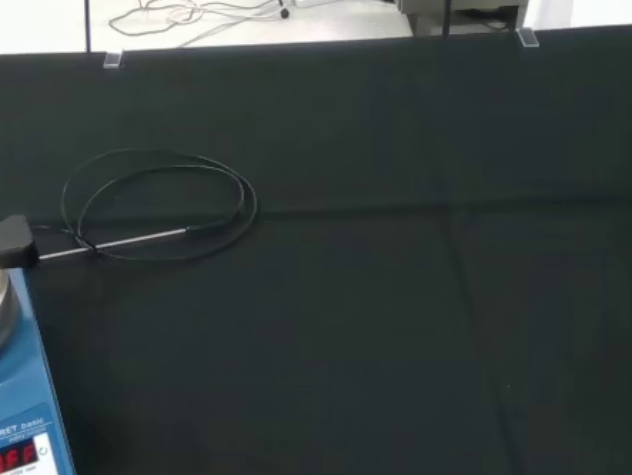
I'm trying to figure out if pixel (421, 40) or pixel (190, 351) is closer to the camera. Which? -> pixel (190, 351)
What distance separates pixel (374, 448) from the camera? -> 602 mm
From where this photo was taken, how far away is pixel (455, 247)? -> 763 mm
